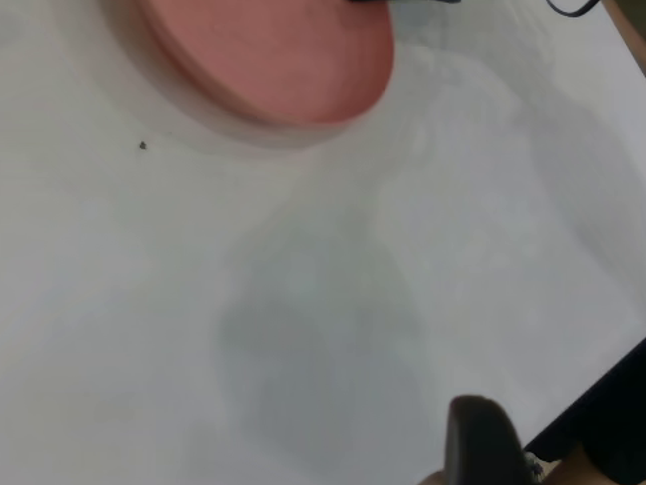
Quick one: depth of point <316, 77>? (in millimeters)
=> 524mm
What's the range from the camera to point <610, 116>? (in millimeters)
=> 711mm
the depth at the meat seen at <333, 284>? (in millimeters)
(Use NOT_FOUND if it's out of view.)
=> NOT_FOUND
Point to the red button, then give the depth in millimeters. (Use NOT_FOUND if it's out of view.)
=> NOT_FOUND
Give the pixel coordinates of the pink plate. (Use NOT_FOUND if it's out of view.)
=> <253, 28>
